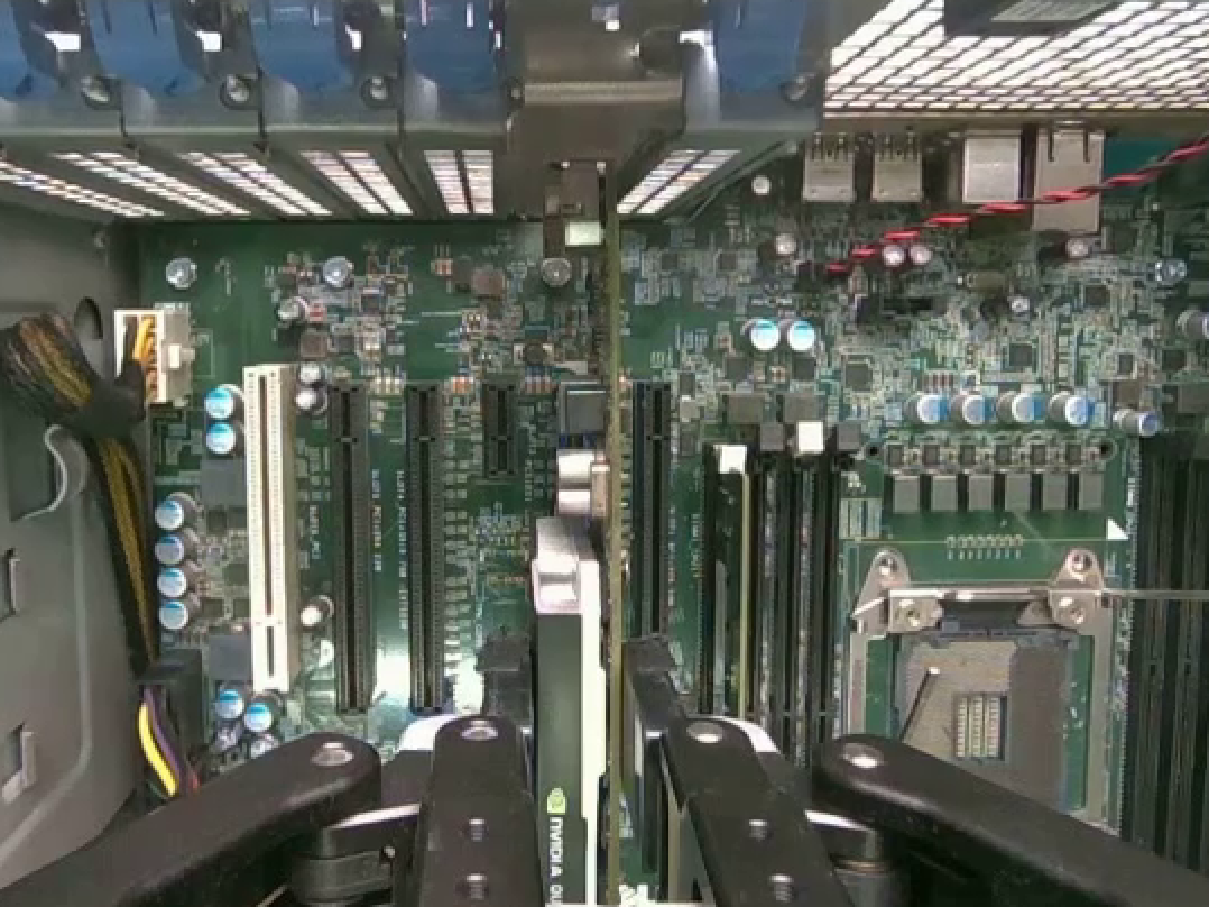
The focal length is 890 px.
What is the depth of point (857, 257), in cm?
21.4
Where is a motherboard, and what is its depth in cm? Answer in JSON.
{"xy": [887, 450], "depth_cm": 24.5}
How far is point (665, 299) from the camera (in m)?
0.241
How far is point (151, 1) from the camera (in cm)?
11.3
